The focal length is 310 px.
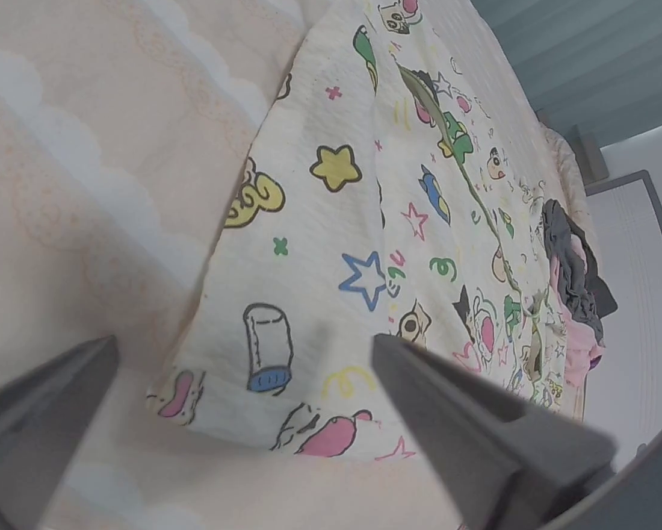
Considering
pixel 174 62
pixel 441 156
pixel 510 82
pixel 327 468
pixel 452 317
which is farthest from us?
pixel 510 82

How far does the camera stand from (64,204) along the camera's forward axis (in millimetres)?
67

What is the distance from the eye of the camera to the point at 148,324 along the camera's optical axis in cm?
8.5

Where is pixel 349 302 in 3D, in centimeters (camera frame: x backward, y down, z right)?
(-14.2, 1.6, 0.8)

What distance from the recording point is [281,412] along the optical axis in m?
0.113

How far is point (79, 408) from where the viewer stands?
0.062 m

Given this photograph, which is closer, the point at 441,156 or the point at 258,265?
the point at 258,265

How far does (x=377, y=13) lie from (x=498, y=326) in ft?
0.999

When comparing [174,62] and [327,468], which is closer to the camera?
[174,62]

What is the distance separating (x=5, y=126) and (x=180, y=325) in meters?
0.084

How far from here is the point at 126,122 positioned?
0.266ft

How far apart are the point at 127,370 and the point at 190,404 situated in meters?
0.022

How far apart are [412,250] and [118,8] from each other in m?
0.197

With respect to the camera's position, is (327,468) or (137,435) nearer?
(137,435)

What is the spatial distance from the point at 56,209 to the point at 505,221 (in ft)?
1.435

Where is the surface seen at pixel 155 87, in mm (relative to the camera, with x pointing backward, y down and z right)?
(-89, -64, -62)

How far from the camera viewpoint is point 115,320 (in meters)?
0.078

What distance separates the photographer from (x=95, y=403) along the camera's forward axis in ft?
0.230

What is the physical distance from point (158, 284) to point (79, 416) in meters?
0.045

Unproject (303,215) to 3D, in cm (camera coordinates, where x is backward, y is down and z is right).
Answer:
(-13.0, -2.0, -1.1)

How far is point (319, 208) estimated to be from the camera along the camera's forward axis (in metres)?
0.138

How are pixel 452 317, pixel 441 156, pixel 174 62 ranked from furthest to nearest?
pixel 441 156 → pixel 452 317 → pixel 174 62

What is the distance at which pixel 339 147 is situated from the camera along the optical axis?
0.479 ft
